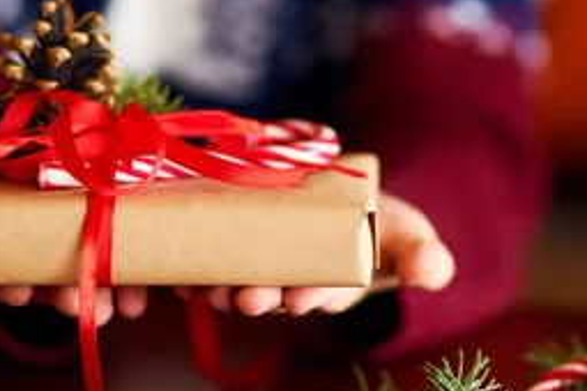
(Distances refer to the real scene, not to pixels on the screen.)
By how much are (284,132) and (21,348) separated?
21cm

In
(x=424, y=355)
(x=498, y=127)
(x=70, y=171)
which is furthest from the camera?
(x=498, y=127)

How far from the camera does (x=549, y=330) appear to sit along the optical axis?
35.8 inches

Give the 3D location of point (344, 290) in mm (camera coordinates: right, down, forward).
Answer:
(23, 43, 694)

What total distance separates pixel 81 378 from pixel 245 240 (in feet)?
0.76

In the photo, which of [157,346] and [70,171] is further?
[157,346]

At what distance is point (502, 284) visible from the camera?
979 mm

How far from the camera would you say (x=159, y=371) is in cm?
83

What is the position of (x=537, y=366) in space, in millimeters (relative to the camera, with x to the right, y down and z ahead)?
(129, 91, 806)

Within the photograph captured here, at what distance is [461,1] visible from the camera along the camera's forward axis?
1.10 m

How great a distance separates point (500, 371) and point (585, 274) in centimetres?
113

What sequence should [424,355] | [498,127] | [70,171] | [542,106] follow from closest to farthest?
[70,171]
[424,355]
[498,127]
[542,106]

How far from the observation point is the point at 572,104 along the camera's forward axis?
203cm

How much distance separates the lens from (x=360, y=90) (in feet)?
3.69

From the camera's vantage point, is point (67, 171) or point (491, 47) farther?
point (491, 47)

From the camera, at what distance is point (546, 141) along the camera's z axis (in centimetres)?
205

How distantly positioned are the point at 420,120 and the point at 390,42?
0.27 feet

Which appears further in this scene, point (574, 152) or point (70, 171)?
point (574, 152)

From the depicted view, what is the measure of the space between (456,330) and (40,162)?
13.3 inches

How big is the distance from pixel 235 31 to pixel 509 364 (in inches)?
18.8

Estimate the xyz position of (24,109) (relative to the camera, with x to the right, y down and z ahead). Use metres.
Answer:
(-0.11, -0.04, 0.65)

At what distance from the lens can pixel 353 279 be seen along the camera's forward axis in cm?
62

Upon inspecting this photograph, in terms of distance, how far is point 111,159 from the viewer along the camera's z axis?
2.05 ft
